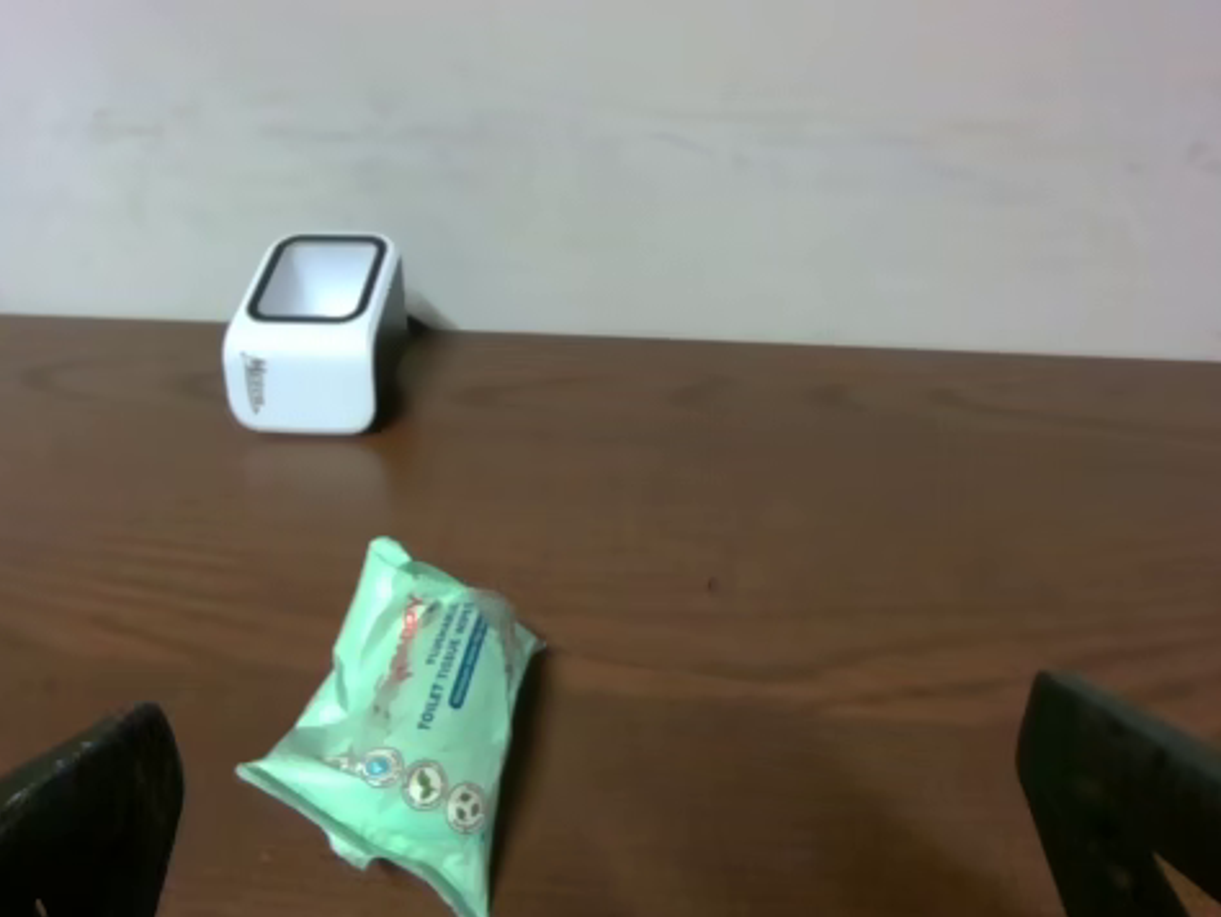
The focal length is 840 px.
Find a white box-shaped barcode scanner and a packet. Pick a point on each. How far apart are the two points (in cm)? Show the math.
White box-shaped barcode scanner: pixel (320, 323), depth ≈ 46.4 cm
Packet: pixel (385, 763), depth ≈ 24.3 cm
Difference across the image ≈ 18.6 cm
Depth difference = 46.4 − 24.3 = 22.1 cm
Distance = √(difference across the image² + depth difference²) = √(18.6² + 22.1²) = 28.9 cm
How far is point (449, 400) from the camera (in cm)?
51.8
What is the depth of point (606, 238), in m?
0.562
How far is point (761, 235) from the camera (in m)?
0.547
